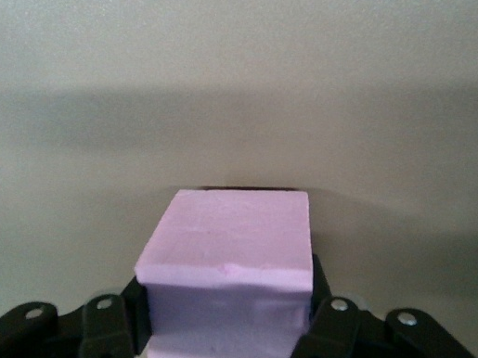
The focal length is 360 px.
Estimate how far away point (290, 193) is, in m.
0.17
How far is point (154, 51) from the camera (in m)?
0.17
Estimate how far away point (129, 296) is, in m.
0.12
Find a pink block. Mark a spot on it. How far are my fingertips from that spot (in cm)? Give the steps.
Where the fingertips would meet: at (234, 281), depth ≈ 16.4 cm
Pink block: at (224, 266), depth ≈ 12.0 cm
Ahead = object depth - fingertip depth = 12.0 - 16.4 = -4.4 cm
Right of the fingertips ≈ -0.1 cm
Down from the fingertips ≈ -2.2 cm
Straight-line distance = √(ahead² + right² + down²) = √((-4.4)² + (-0.1)² + (-2.2)²) = 4.9 cm
